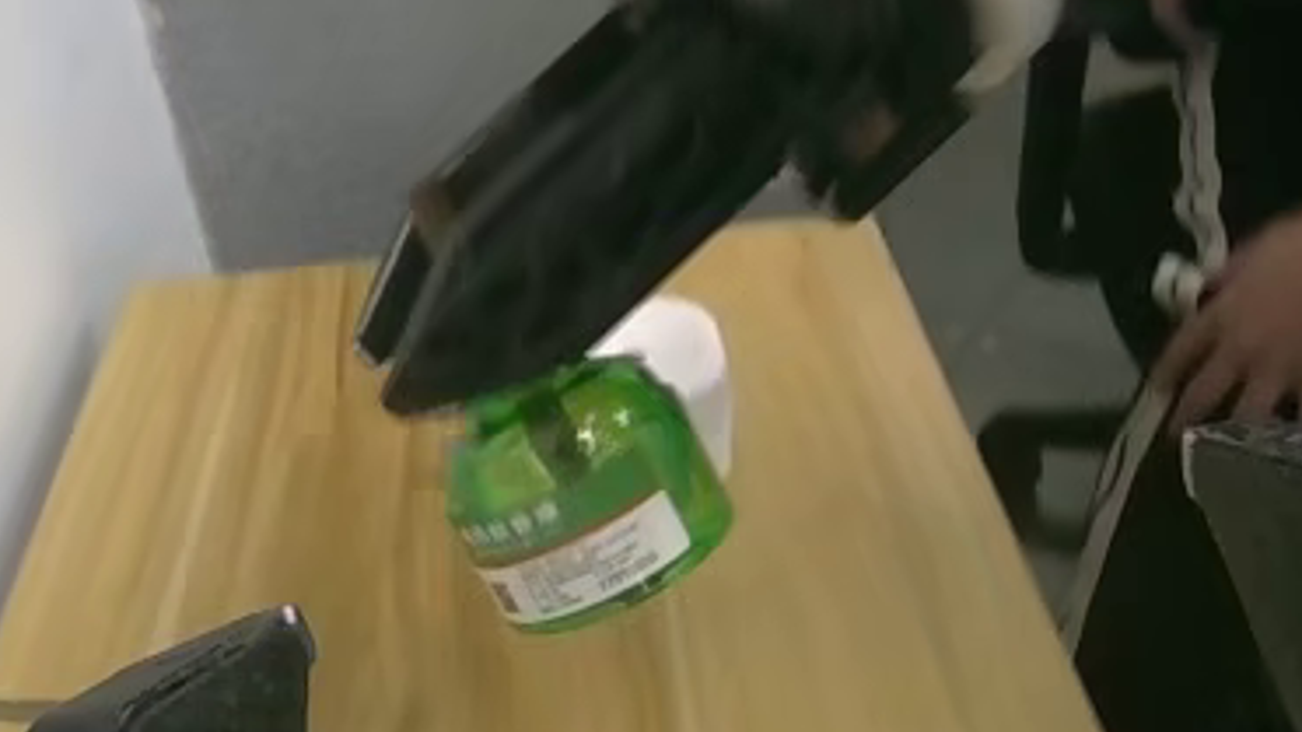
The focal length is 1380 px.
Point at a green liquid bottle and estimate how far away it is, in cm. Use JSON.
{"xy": [582, 499], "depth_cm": 21.8}
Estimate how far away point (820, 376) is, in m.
0.48
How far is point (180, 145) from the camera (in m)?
0.74
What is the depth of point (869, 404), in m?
0.46
